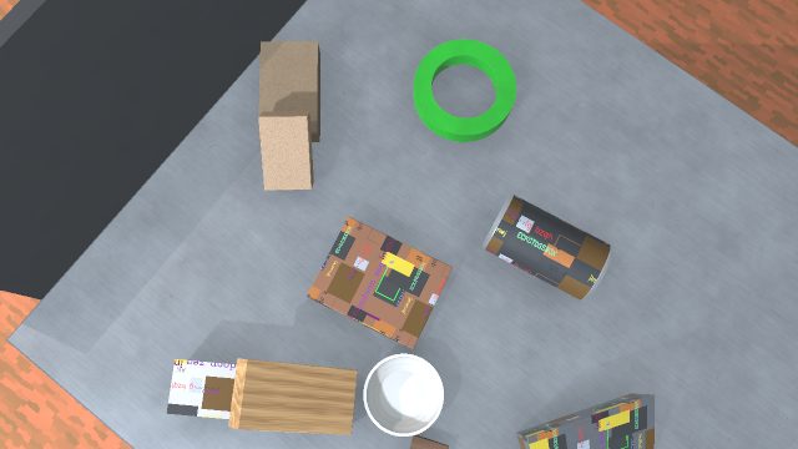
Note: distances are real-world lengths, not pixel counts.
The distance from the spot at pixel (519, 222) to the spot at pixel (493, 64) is 7.8 in.
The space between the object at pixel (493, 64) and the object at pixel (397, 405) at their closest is 9.7 in.
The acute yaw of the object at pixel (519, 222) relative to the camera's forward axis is 64 deg.
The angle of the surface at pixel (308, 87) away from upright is 90 deg.
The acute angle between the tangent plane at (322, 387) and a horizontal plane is 29 deg.
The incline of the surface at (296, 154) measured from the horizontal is 33 deg.
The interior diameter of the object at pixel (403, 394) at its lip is 3.0 in.
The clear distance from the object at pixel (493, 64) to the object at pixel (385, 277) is 5.2 in.
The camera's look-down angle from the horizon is 77 deg.
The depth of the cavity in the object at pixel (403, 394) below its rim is 0.7 in.
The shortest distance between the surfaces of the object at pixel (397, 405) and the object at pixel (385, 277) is 0.2 in.
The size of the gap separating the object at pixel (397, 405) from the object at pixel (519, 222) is 5.2 in.
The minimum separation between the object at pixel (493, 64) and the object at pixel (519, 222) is 3.1 in.
